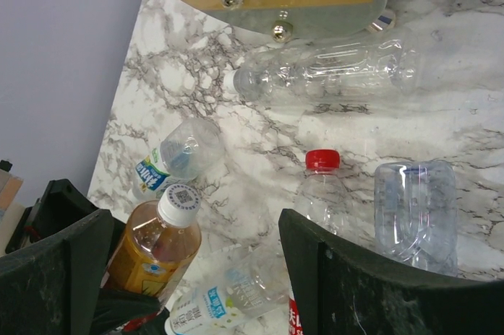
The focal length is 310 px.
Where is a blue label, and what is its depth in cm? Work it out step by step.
Location: (218, 310)
Edge pixels: (210, 289), (220, 317)
Span in the image = √((220 - 210)² + (317 - 289)²) = 30 px
Real span ≈ 3.1 cm
Distance = focal length · real span / span in the image = 310 · 3.1 / 30 = 32.0 cm
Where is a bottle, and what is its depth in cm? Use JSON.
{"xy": [416, 195], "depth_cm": 24.0}
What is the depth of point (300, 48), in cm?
37.5
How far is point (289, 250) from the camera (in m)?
0.133
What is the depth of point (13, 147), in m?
0.662
